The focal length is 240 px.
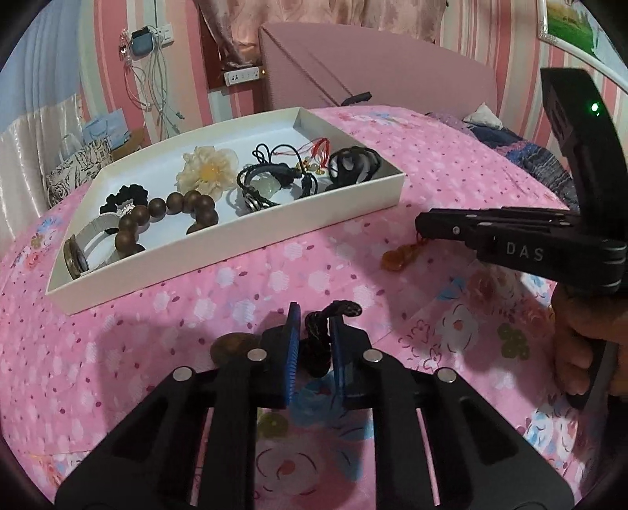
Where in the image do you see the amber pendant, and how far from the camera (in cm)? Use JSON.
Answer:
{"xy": [400, 259], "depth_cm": 16.6}

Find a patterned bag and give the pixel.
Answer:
(79, 173)

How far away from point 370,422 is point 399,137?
1.121ft

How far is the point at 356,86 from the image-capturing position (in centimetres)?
90.4

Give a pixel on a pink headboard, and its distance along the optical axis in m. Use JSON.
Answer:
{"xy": [353, 63], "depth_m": 0.833}

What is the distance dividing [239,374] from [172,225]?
176 millimetres

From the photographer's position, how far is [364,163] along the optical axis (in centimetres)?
18.8

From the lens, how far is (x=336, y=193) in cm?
16.8

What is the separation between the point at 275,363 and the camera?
0.249 feet

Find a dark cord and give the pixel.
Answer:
(320, 345)

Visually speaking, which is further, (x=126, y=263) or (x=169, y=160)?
(x=169, y=160)

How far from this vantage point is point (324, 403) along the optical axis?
0.331 feet

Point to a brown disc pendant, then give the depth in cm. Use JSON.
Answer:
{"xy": [230, 345], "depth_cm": 11.8}

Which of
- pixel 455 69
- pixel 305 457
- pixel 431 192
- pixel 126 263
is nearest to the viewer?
pixel 305 457

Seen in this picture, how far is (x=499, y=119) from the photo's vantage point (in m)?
1.43

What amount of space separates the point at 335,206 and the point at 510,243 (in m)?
0.12

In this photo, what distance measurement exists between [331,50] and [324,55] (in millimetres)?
42

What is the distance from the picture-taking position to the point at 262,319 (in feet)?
0.45

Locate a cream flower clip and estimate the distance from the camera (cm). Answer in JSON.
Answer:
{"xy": [208, 171], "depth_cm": 21.8}

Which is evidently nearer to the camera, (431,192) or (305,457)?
(305,457)

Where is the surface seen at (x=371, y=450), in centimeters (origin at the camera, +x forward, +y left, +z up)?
(8.2, -2.7, -9.3)

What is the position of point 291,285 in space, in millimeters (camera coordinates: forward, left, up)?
(153, 14, -22)

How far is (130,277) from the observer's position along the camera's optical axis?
5.35 inches
